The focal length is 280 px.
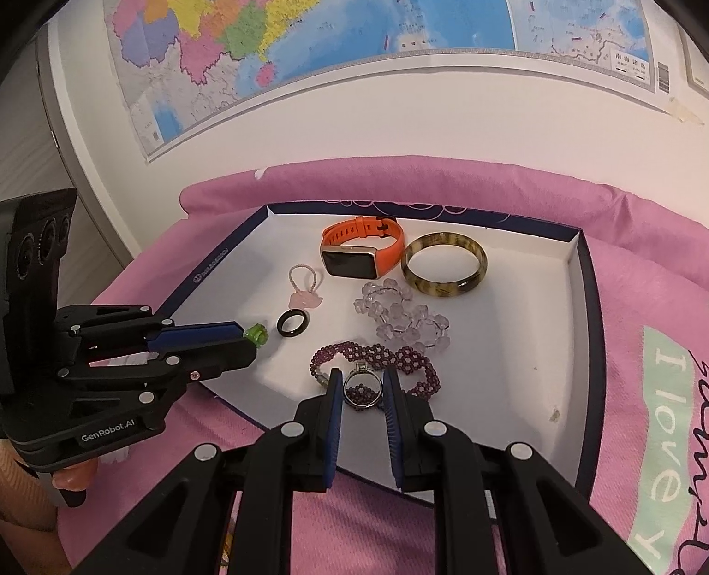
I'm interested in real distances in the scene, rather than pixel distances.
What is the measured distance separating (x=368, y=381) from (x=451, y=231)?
0.433ft

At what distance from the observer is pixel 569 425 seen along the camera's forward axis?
0.095m

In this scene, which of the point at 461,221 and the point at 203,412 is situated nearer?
the point at 203,412

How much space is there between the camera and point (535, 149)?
0.644ft

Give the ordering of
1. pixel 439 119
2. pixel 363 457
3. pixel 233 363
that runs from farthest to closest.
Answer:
pixel 439 119 → pixel 233 363 → pixel 363 457

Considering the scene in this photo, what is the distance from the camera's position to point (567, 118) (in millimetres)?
158

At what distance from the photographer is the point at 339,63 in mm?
225

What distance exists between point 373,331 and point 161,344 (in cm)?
12.7

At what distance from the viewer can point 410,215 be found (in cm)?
21.9

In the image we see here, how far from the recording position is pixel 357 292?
19.6cm

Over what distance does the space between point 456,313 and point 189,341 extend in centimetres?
15.8

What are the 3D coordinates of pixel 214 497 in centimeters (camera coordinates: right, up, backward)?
(-3.7, -5.3, -5.1)

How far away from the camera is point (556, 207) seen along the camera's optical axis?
0.196m

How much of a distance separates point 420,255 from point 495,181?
0.353ft

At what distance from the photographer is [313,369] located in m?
0.155

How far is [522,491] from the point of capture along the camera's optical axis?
1.78 inches

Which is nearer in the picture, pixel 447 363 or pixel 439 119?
pixel 447 363

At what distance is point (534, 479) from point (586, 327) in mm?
110

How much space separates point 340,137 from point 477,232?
196 mm

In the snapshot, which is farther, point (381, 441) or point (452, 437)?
point (381, 441)

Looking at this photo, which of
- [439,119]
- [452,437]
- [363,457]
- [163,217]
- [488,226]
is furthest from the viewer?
[163,217]

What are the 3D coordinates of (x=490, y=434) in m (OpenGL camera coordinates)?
(0.064, -0.069, -0.109)

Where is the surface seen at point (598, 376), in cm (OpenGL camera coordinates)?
(11.0, -3.8, -8.7)
